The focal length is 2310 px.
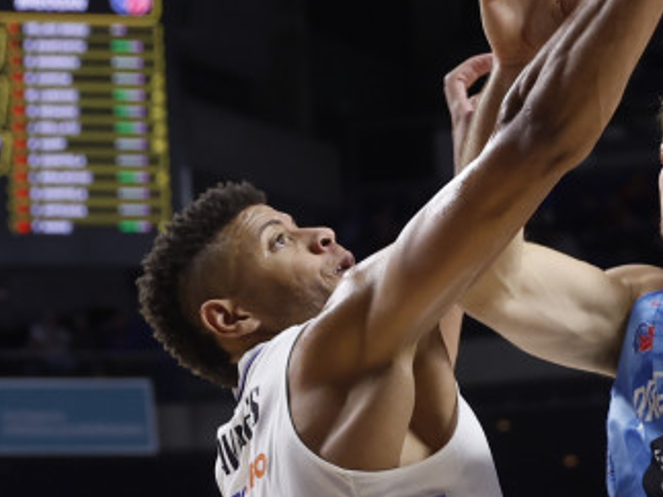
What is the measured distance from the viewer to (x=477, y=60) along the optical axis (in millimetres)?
4440

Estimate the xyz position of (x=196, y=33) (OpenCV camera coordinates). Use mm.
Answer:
(-1340, -2125, 23030)

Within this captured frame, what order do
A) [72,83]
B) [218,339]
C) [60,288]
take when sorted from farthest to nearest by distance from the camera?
[60,288]
[72,83]
[218,339]

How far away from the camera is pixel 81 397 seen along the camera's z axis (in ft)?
64.5

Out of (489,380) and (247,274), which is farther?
(489,380)

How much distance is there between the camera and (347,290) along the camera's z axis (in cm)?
364

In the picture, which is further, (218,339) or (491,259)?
(218,339)

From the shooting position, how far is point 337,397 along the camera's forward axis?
12.1ft

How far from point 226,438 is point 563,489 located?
20.5 m

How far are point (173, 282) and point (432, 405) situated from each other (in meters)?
0.69

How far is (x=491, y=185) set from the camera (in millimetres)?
3498

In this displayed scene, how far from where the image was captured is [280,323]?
13.7 ft

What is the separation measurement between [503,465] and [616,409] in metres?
19.5

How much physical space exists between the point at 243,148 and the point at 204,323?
1859cm

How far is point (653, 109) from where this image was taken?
2084 cm

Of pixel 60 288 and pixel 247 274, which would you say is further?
pixel 60 288

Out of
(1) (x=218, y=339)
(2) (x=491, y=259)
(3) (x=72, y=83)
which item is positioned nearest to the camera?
(2) (x=491, y=259)

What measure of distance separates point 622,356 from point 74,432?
15.6m

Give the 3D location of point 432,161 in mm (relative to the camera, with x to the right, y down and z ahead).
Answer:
(960, -833, 22138)

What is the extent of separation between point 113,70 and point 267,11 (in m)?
5.59

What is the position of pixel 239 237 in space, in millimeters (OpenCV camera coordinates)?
(-165, -21, 4192)

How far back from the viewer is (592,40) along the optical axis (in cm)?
350

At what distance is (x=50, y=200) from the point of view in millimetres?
18513
